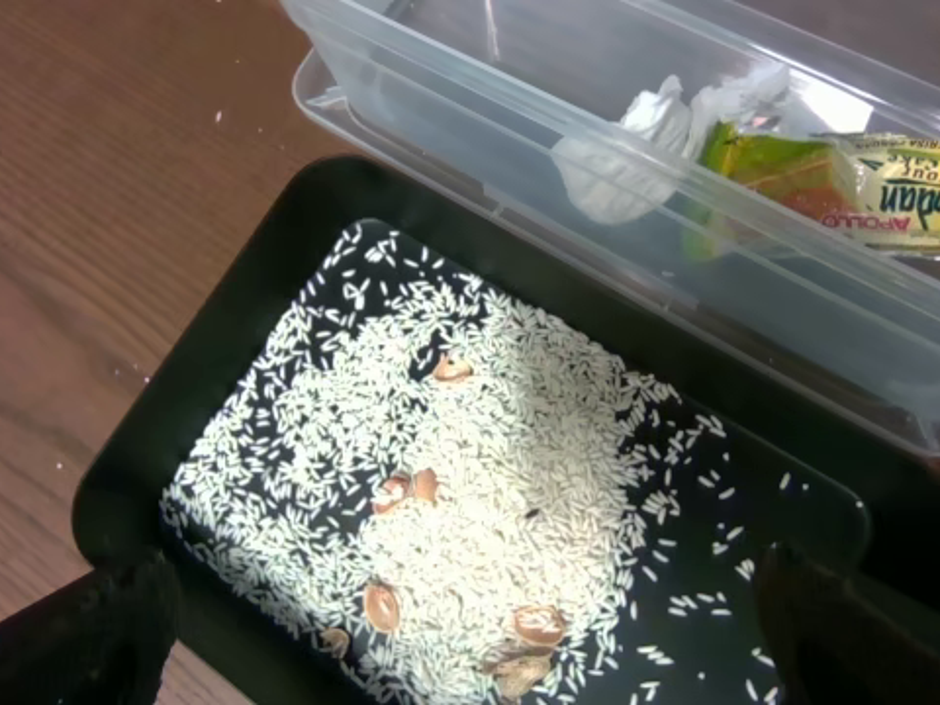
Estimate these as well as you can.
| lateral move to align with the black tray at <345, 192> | left 4.9cm |
